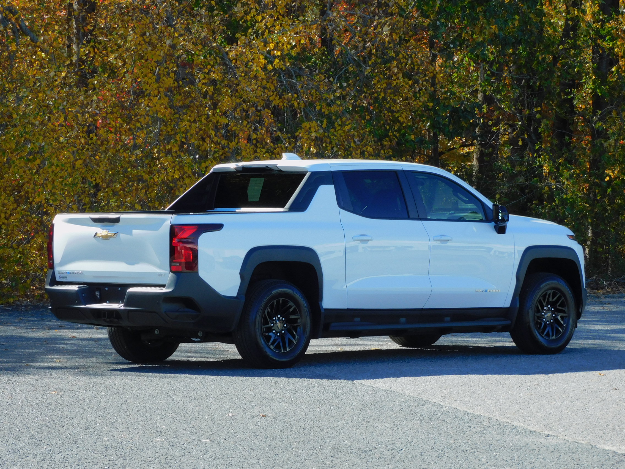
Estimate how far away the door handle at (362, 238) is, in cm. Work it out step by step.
Opposite edges: (352, 238), (372, 238)
True span ≈ 19.4 cm
Span in the image = 372 − 352 = 20 px
Focal length ≈ 3060 px
Distance from the camera = focal length × true span / span in the image = 3060 × 19.4 / 20 = 2968.2 cm
